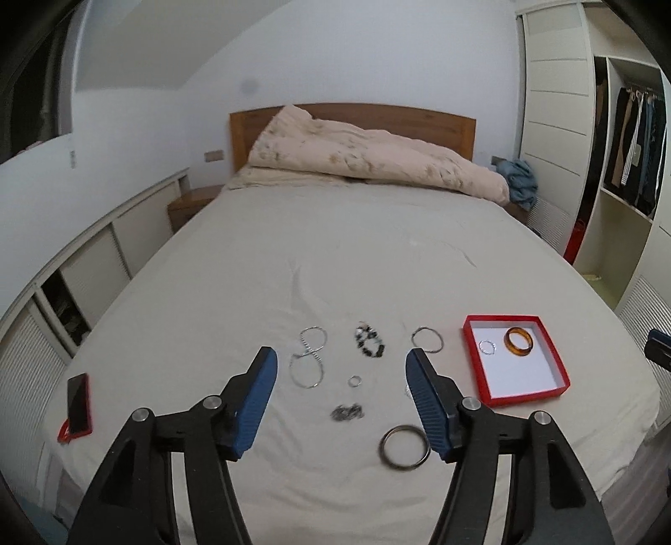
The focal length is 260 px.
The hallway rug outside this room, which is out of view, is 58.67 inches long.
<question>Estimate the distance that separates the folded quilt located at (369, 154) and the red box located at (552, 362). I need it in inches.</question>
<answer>52.0</answer>
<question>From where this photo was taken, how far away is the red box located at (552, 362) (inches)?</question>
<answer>15.3</answer>
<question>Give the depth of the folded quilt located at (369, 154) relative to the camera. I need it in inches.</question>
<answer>51.8</answer>
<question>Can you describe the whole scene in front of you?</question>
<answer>I'm facing a large bed with a pale sheet, a wooden headboard and a bunched-up quilt at the far end. Bracelets, rings and other small pieces of jewellery are spread out near my gripper, beside an open box holding two rings. An open wardrobe with hanging clothes is on the right, and low cabinets run along the left wall.</answer>
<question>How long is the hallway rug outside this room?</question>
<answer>The hallway rug is 58.67 inches long.</answer>
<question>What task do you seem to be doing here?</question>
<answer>I seem to be sorting jewellery on the bed, probably putting pieces into the open box.</answer>
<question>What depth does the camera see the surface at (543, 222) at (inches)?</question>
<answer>56.5</answer>
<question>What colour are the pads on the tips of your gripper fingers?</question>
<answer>Blue</answer>
